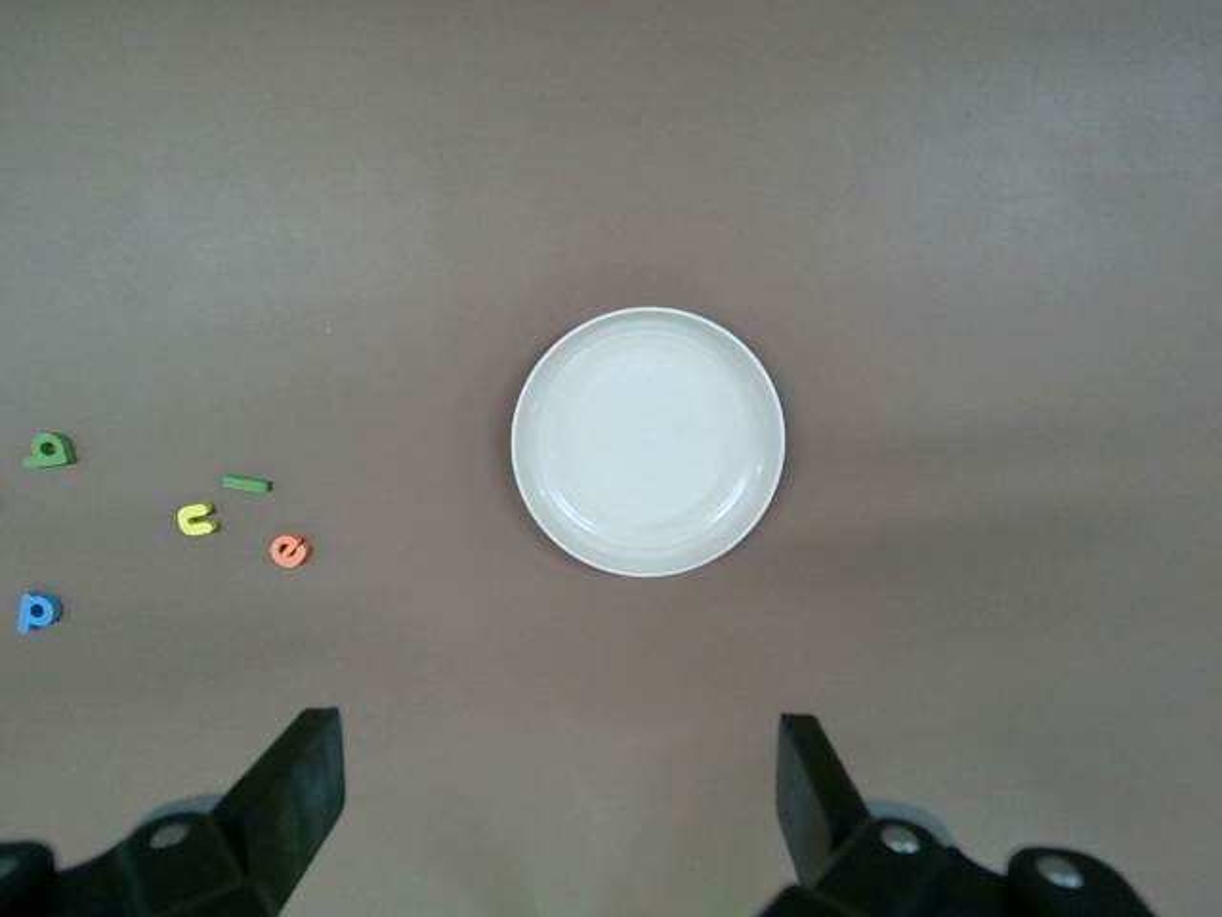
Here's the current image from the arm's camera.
Not the length, the width: how wide is the beige plate at (650, 442)?
Answer:
199 millimeters
Tell me the distance between the camera and the beige plate at (650, 442).
Answer:
The camera is 554 millimeters from the beige plate at (650, 442).
